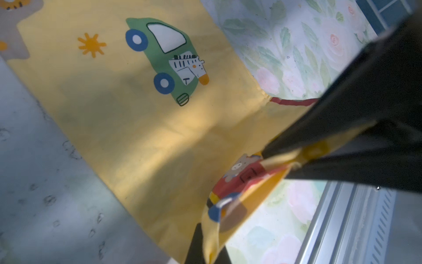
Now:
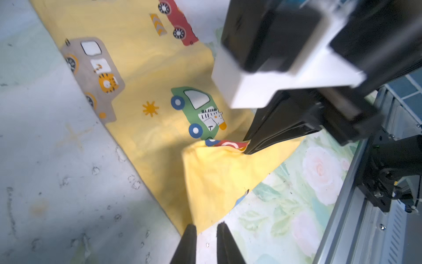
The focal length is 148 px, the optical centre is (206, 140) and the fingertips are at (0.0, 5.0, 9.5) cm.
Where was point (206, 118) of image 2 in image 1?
[181, 67]
